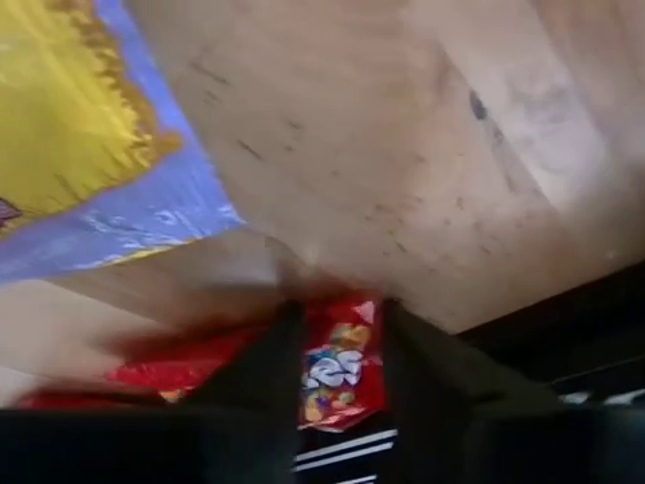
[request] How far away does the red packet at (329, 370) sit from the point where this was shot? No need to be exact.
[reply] 11 centimeters
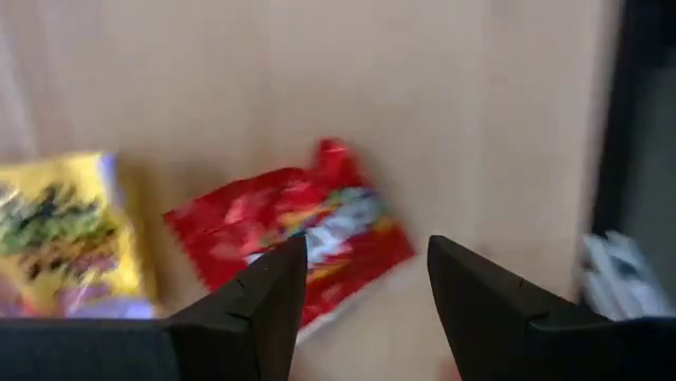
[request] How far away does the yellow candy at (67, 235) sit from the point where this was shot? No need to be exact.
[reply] 12 centimeters
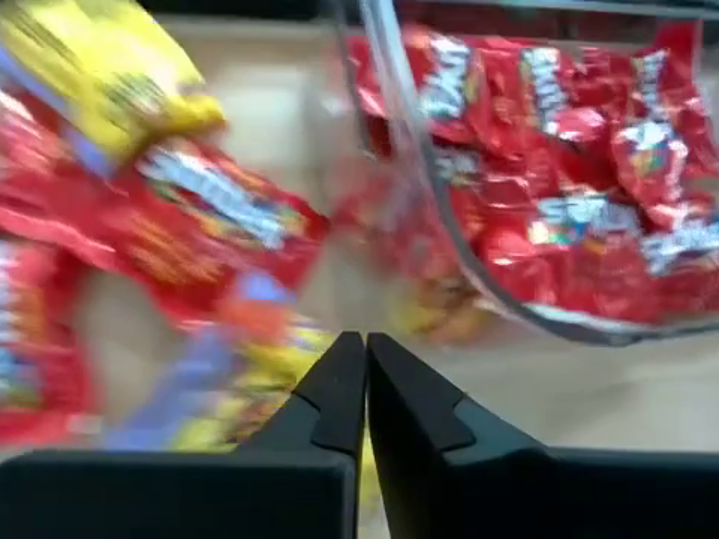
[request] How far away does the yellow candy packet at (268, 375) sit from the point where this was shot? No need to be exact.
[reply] 16 centimeters
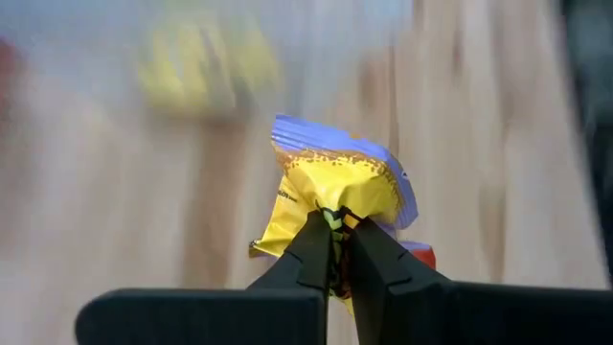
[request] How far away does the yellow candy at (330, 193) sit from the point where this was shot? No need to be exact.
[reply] 9 centimeters
